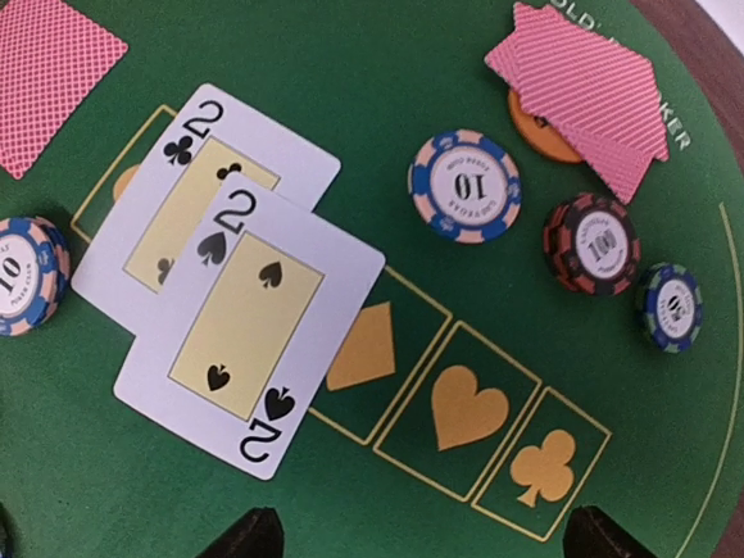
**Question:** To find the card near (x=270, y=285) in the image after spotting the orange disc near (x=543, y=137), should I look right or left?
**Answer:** left

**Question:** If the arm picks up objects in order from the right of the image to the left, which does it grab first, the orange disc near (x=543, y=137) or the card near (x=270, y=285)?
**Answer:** the orange disc

